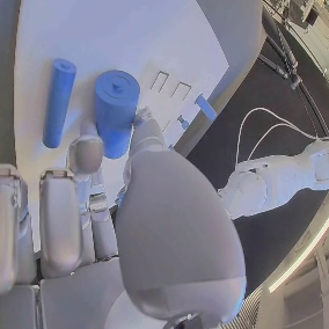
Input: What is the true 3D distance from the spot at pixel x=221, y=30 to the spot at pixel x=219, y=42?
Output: 2.0 cm
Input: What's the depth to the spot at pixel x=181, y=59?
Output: 17.7 cm
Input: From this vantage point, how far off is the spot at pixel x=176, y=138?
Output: 39.4 cm
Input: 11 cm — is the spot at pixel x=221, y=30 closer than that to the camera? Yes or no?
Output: no
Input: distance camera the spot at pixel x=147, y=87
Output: 15.1 cm
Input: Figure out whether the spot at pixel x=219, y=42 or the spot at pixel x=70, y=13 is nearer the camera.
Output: the spot at pixel x=70, y=13
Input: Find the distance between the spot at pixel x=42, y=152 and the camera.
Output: 10.1 cm
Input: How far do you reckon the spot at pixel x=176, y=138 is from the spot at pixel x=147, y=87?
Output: 24.7 cm
